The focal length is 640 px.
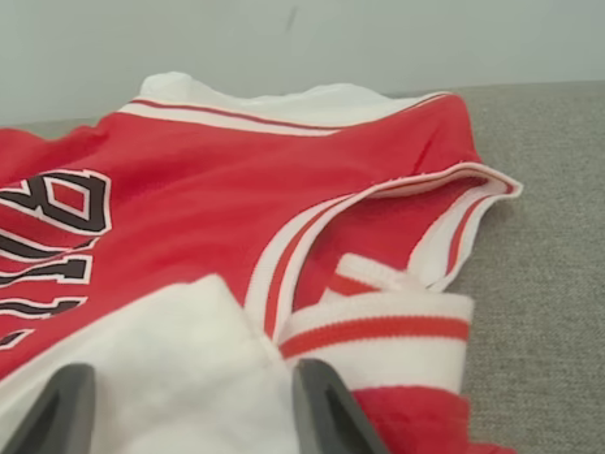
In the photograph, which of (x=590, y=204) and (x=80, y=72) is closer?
(x=590, y=204)

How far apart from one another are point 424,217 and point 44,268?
128mm

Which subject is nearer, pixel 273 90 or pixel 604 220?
pixel 604 220

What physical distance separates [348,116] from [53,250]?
142mm

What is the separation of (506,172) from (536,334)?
90 mm

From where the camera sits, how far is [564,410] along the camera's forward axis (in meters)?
0.158

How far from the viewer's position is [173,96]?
31.8 centimetres

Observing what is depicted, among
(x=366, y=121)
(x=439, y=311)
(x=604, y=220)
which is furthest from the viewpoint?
(x=366, y=121)

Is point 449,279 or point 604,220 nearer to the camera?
point 449,279

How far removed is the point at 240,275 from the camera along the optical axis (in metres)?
0.196

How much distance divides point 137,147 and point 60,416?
19.0 cm

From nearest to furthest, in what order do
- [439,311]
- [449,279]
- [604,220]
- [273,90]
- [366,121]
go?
[439,311]
[449,279]
[604,220]
[366,121]
[273,90]

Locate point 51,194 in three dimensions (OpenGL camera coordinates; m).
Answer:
(-0.091, 0.012, -0.226)

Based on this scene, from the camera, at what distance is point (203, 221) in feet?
0.724

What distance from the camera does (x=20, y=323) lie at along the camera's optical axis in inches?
7.29

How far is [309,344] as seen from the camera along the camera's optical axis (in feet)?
0.389

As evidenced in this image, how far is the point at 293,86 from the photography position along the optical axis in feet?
1.667

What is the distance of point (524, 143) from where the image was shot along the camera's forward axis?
274 mm

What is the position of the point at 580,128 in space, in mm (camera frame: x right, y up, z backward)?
(112, 39, -285)

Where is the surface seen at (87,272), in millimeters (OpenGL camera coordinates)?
(-71, -15, -206)

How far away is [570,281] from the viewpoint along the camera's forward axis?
196mm

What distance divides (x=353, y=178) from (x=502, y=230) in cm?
5.3

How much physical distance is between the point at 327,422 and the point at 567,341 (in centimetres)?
10.8
